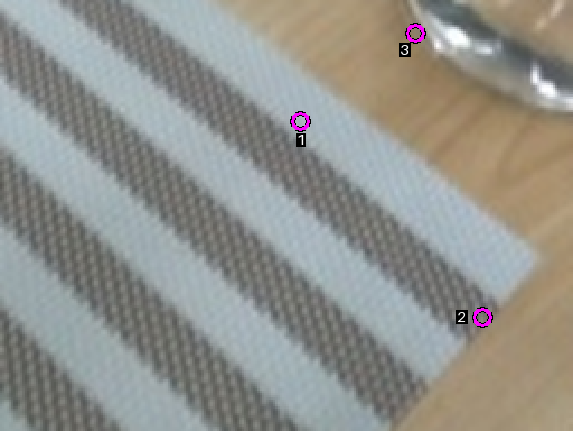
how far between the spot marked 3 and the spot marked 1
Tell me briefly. Close to 3.8 cm.
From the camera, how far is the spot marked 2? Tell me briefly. About 18.9 cm from the camera.
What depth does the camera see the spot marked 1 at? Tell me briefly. 20.2 cm from the camera.
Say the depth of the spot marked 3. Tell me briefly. Close to 22.1 cm.
